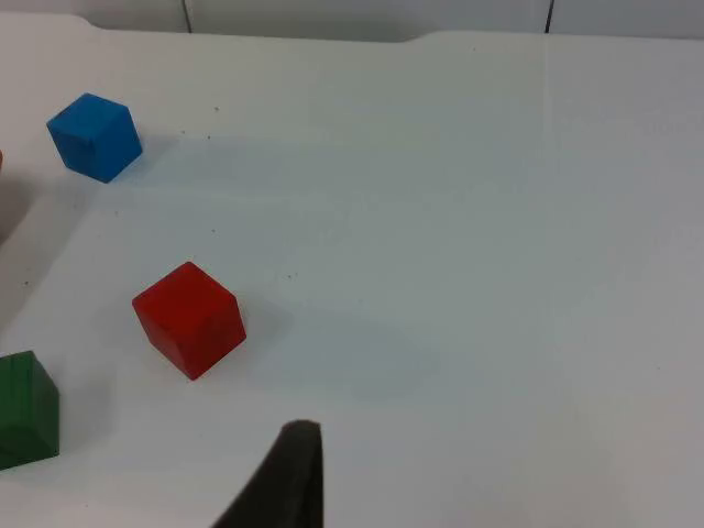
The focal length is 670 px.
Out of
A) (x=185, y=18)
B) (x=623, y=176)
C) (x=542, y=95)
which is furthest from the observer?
(x=185, y=18)

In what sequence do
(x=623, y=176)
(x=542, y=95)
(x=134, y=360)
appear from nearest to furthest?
(x=134, y=360), (x=623, y=176), (x=542, y=95)

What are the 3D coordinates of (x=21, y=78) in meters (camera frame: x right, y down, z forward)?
(-0.339, -0.211, 0.696)

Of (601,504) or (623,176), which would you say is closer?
(601,504)

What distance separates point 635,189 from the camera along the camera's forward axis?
0.557 meters

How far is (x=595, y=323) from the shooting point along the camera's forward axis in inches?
18.54

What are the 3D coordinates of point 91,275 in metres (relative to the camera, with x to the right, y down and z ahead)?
(-0.200, -0.006, 0.521)

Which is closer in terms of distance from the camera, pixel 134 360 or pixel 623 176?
pixel 134 360

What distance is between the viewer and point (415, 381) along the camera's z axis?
447 mm

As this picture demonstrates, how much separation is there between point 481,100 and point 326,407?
35.7 cm

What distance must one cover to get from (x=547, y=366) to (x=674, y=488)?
10.3 cm

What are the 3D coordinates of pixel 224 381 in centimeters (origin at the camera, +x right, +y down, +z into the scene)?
(-8.5, 6.6, 45.4)

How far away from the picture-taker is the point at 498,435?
420 millimetres

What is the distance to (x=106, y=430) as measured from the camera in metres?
0.435

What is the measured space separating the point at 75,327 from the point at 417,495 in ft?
0.893

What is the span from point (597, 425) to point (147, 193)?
0.400 meters

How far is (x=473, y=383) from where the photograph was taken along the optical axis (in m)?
0.444

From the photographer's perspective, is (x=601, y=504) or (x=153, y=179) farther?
(x=153, y=179)

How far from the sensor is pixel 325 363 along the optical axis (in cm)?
45.9

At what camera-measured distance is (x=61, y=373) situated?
46.5 cm

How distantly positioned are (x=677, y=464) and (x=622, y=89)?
0.386 metres

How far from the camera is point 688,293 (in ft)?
1.592

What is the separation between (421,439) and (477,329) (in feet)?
0.311
